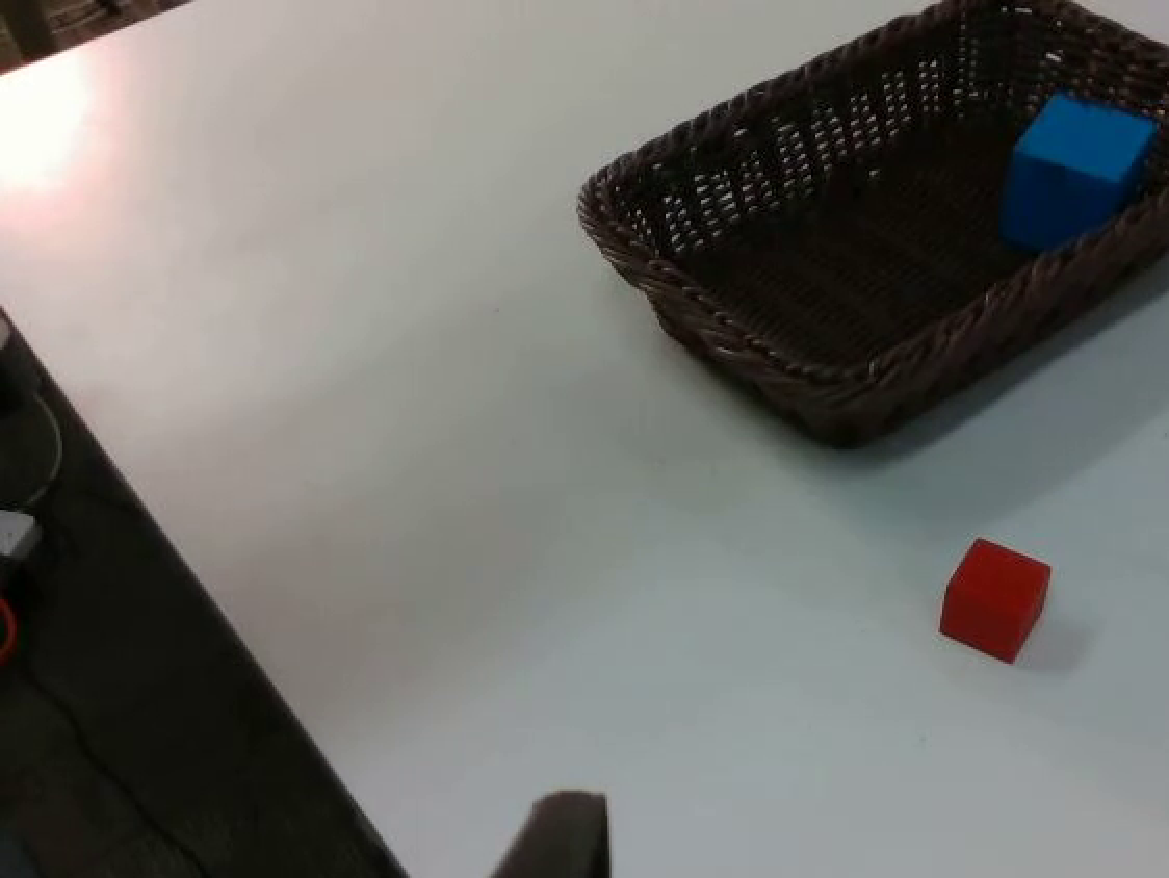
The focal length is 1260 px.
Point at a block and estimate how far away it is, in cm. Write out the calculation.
Position in the image: (1074, 169)
Opposite edges: (1011, 156), (1128, 199)
Size in pixels = √((1128 - 1011)² + (199 - 156)²) = 125 px
True size ≈ 5.5 cm
Depth = focal length · true size / size in pixels = 1260 · 5.5 / 125 = 55.4 cm
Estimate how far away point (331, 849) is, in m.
1.343
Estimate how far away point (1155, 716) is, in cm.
44.6
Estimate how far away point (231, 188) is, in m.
0.711
